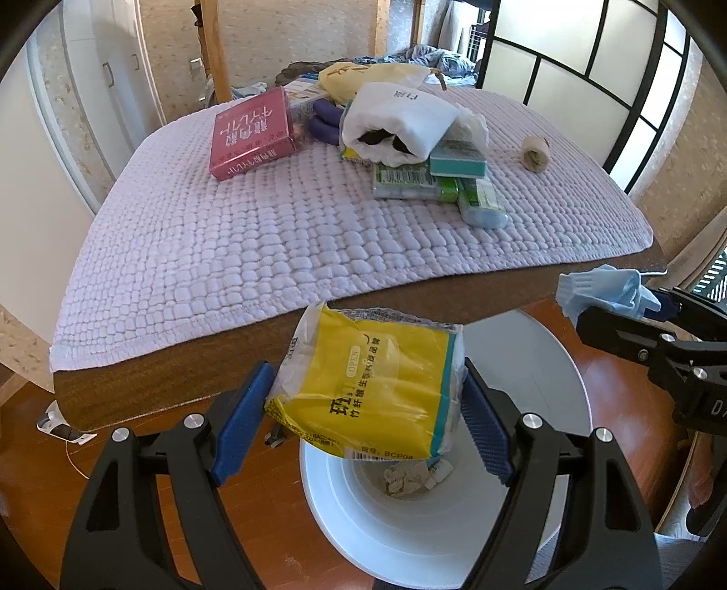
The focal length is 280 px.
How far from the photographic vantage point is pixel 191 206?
19.3cm

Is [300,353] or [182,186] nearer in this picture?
[300,353]

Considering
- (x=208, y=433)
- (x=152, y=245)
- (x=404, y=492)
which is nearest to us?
(x=208, y=433)

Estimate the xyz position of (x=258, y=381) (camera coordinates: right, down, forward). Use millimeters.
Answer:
(-37, 31, 93)

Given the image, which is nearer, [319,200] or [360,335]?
[360,335]

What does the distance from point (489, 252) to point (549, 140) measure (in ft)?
1.022

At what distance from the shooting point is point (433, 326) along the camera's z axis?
0.104 metres

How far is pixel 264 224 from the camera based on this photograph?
7.15 inches

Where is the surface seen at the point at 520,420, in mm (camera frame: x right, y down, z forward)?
(48, 37, 68)

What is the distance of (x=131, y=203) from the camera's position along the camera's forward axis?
0.203 metres

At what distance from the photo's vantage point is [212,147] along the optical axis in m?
0.200

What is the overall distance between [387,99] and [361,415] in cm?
19.0

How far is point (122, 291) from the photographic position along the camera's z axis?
0.151 metres

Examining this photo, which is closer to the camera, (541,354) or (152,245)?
(152,245)

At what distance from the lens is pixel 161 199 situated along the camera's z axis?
0.202 metres

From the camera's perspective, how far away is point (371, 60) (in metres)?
1.642

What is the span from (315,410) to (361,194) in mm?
159

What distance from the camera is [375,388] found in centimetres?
9.1

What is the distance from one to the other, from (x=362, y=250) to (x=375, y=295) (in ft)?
0.102

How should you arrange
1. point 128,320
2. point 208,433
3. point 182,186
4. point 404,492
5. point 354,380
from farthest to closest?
point 404,492
point 182,186
point 128,320
point 354,380
point 208,433

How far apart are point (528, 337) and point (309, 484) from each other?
23.9 centimetres

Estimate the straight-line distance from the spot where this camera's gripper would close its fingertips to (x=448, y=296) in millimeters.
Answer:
70

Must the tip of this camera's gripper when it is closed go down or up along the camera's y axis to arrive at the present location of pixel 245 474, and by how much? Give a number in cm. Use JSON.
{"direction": "down", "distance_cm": 55.3}

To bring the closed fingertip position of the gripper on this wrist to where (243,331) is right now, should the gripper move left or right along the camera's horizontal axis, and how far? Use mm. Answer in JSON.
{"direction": "left", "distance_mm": 64}

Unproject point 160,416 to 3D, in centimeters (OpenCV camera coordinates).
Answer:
(-11.5, 6.9, 11.8)

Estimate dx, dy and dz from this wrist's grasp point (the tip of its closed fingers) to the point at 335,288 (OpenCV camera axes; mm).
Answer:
(-14, -39, 25)
